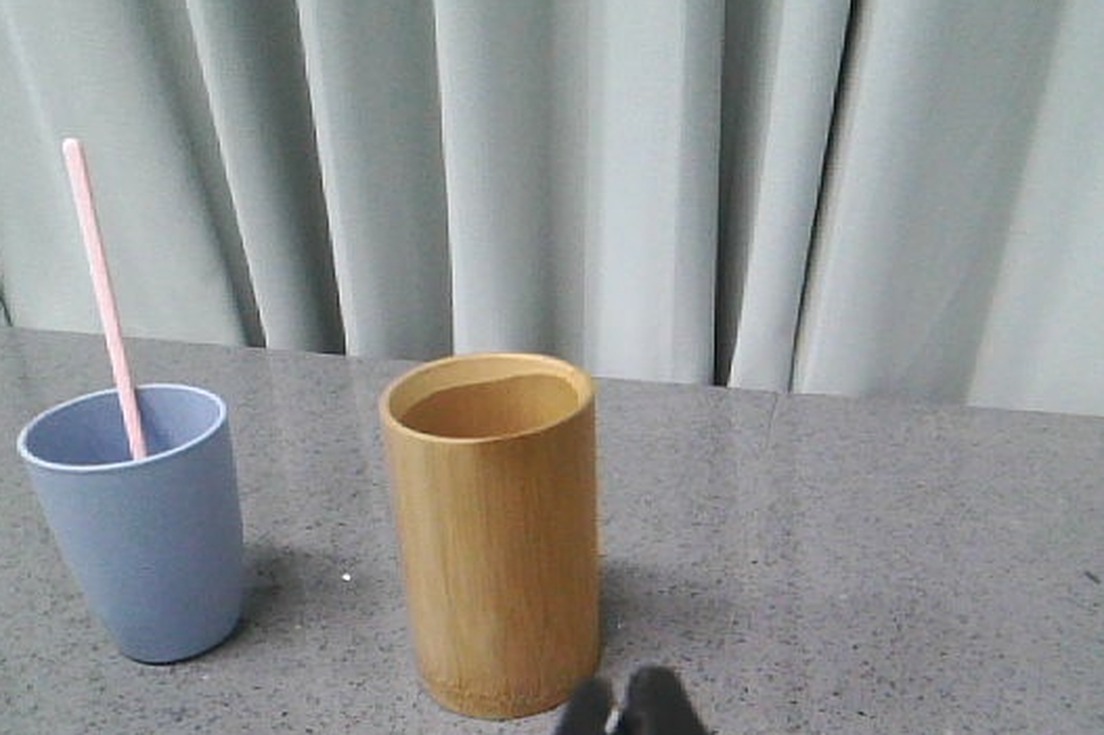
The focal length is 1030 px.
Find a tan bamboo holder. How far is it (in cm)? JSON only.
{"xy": [482, 457], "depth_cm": 35.6}
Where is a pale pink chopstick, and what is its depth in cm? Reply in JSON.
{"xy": [72, 149], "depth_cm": 43.4}
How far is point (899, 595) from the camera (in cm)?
49.4
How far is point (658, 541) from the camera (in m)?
0.537
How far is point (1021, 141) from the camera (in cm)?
63.1
